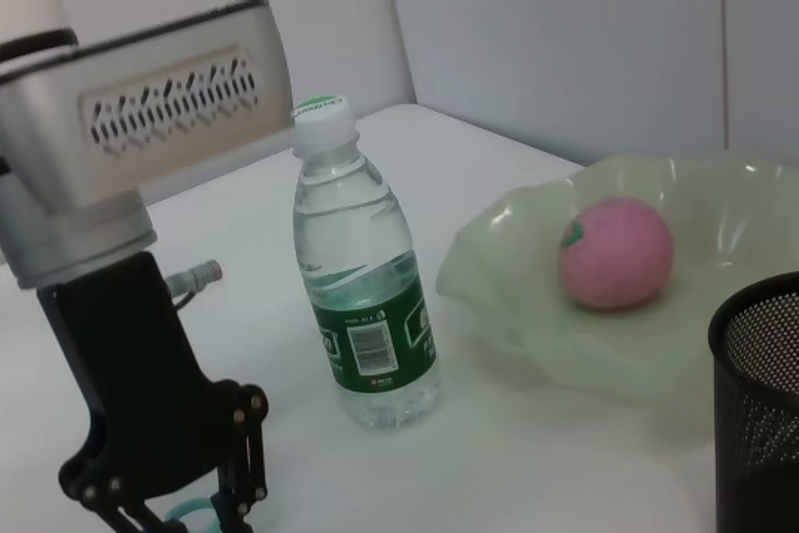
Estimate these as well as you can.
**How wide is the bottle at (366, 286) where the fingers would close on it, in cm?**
Around 5.8 centimeters, I'd say.

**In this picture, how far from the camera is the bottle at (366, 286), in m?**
0.448 meters, roughly.

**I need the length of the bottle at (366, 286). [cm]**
Roughly 17.9 centimeters.

